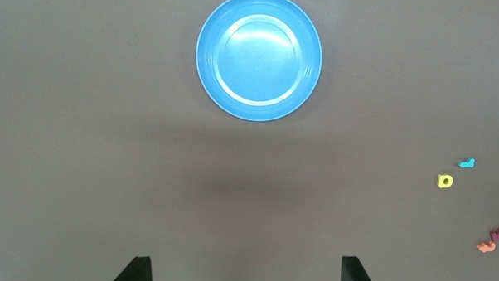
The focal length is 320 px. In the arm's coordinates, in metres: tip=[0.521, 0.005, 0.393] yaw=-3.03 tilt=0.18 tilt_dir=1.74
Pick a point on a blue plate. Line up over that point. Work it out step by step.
Blue plate: at (259, 55)
Where the gripper would land: (258, 119)
Offset right in the picture: about 0.002 m
Offset up in the picture: about 0.101 m
Picture right, in the arm's axes = (cos(yaw), sin(yaw)) = (cos(-3.03), sin(-3.03)) = (-0.994, -0.111)
Picture up, in the arm's axes = (-sin(yaw), cos(yaw)) = (0.111, -0.994)
Move = offset right * picture right + offset up * picture up = 0.002 * (-0.994, -0.111) + 0.101 * (0.111, -0.994) = (0.009, -0.101) m
Goal = tip + move = (0.521, 0.005) + (0.009, -0.101) = (0.530, -0.096) m
Length of the move = sqrt(0.009^2 + (-0.101)^2) = 0.101 m
Already lined up (within 0.02 m)? 0.101 >= 0.02, so no
